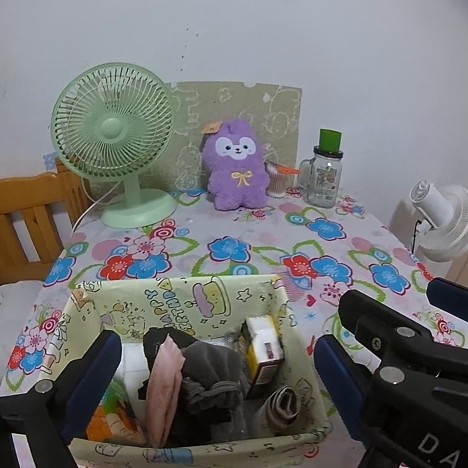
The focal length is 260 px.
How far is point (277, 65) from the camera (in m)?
0.492
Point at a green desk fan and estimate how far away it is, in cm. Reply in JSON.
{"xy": [114, 140], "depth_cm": 36.3}
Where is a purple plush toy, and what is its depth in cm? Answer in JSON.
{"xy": [236, 166], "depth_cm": 52.9}
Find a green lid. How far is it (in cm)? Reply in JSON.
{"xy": [330, 140], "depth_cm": 49.6}
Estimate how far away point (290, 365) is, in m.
0.177
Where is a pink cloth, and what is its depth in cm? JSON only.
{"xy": [162, 384], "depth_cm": 16.5}
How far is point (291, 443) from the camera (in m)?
0.117
